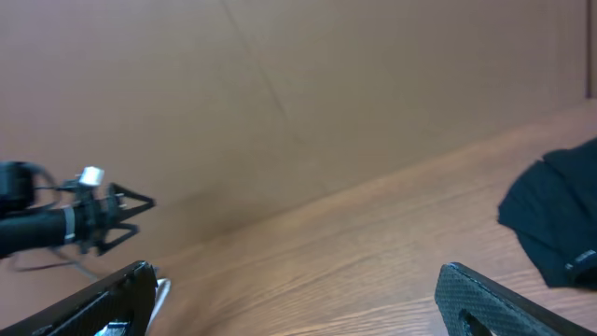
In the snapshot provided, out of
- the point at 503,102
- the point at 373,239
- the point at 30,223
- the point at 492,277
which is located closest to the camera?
the point at 30,223

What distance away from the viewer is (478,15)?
2.052 ft

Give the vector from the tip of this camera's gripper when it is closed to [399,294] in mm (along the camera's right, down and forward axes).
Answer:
(185, 193, 442)

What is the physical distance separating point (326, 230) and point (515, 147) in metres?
0.48

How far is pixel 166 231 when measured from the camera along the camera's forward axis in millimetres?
942

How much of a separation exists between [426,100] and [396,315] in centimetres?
48.6

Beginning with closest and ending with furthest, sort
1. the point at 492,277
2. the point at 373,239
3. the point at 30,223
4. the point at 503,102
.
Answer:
the point at 30,223, the point at 492,277, the point at 373,239, the point at 503,102

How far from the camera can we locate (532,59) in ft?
2.21

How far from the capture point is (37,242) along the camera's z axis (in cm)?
42.9

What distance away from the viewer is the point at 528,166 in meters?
0.63

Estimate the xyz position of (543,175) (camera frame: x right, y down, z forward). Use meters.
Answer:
(0.482, 0.016, 0.583)

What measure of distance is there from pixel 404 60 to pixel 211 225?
70.4 centimetres

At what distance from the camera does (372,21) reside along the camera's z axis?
2.070ft

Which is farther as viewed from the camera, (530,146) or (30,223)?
(530,146)

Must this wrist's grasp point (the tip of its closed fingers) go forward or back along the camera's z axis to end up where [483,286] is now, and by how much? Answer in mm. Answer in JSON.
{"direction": "back", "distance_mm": 21}

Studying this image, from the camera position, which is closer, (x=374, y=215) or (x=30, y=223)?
(x=30, y=223)

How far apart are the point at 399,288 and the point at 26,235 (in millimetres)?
590

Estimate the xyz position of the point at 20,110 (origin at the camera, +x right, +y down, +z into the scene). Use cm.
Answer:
(-66.2, -13.5, 72.2)

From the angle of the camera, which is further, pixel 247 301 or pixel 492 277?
pixel 247 301

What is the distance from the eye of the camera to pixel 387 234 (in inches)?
26.00

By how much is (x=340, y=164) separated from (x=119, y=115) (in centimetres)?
57.1

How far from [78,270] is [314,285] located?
91.2cm

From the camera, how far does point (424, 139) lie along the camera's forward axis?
77.8cm

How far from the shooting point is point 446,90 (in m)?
0.71

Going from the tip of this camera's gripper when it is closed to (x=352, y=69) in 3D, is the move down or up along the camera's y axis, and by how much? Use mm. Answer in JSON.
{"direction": "up", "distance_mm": 255}

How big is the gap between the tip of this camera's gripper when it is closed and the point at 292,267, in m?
0.65

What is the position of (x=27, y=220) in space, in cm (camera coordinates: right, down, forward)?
(-37.8, 7.6, 42.3)
